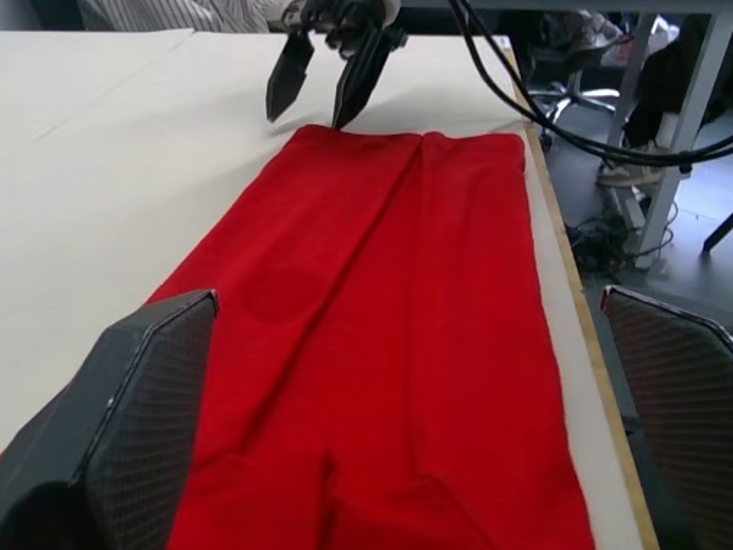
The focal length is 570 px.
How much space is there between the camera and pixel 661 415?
0.09 meters

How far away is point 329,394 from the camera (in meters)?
0.22

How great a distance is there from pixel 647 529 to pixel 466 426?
0.210 ft

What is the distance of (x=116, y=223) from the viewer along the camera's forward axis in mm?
342

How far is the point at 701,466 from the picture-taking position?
77mm

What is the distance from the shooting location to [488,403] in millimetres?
218

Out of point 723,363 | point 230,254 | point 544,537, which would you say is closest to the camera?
point 723,363

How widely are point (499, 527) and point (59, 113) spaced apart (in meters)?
0.51

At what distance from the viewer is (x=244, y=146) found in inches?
16.92

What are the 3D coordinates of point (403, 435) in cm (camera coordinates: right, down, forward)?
(1.3, 5.7, 20.6)

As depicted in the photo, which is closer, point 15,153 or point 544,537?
point 544,537

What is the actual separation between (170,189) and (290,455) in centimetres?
23.8

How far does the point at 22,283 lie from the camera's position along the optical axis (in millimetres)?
291

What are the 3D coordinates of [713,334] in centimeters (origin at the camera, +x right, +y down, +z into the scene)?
(4.5, 0.8, 7.5)

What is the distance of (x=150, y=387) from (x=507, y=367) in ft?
0.61

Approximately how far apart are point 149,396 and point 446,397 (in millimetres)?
164

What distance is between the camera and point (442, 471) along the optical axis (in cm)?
19.3

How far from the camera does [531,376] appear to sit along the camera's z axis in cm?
22.9

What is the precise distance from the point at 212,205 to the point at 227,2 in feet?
2.81

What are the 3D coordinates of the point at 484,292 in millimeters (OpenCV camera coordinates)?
(55, 8, 272)

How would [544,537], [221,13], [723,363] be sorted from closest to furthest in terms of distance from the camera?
[723,363], [544,537], [221,13]

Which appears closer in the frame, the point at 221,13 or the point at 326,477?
the point at 326,477

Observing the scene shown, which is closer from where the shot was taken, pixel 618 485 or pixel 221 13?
pixel 618 485
